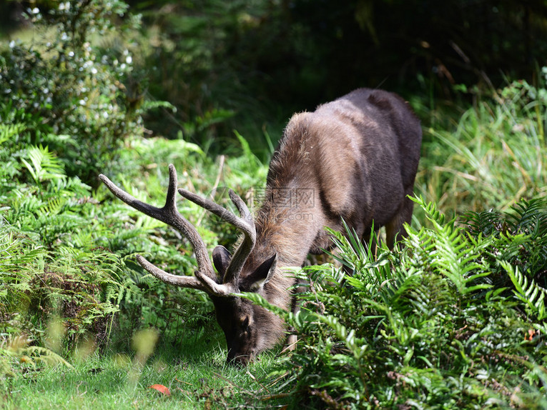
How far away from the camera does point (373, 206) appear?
10.9m

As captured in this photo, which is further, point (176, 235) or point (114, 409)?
point (176, 235)

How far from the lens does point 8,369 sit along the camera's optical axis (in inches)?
277

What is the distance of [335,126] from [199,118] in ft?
23.5

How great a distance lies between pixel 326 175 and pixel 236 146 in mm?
8231

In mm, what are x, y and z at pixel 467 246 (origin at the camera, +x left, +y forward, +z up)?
(-1387, 7943, -294)

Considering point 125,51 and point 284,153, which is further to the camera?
point 125,51

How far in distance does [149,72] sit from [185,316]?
5.71 m

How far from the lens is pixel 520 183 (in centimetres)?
1367

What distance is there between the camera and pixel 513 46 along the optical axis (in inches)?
722

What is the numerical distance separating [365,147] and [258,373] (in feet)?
11.0

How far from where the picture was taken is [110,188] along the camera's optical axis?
8.49m

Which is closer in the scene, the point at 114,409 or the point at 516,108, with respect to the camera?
the point at 114,409

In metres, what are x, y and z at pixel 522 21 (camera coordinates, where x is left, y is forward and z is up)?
(-4.16, 18.55, 3.08)

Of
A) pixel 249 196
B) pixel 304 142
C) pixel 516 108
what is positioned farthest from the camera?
pixel 516 108

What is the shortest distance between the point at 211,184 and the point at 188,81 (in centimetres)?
673

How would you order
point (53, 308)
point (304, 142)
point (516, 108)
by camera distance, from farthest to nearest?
point (516, 108)
point (304, 142)
point (53, 308)

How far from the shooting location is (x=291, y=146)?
34.2 feet

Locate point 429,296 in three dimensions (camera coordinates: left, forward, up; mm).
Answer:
(-948, 6746, -554)

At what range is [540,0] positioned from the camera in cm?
1661

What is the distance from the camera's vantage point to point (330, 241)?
1026cm

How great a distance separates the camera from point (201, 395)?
7.20m

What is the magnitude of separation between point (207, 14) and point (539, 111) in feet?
34.9
